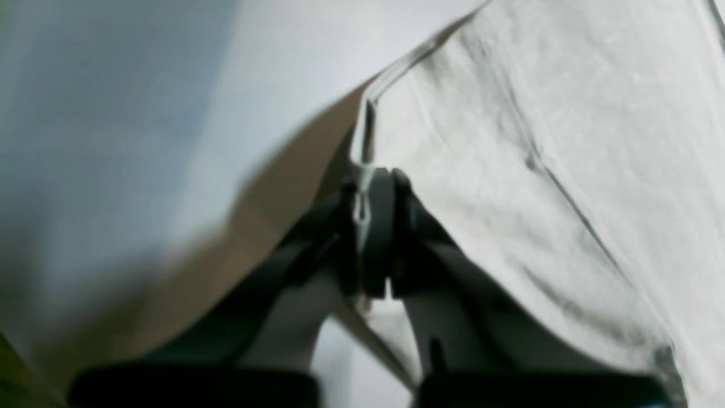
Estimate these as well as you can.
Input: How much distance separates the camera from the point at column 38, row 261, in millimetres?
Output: 119
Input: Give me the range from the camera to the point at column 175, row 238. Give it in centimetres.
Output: 13.4
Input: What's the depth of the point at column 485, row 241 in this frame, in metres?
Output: 0.166
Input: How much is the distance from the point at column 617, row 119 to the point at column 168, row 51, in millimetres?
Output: 263
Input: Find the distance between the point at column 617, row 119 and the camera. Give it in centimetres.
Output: 20.4
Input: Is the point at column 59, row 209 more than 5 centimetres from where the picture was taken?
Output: Yes.
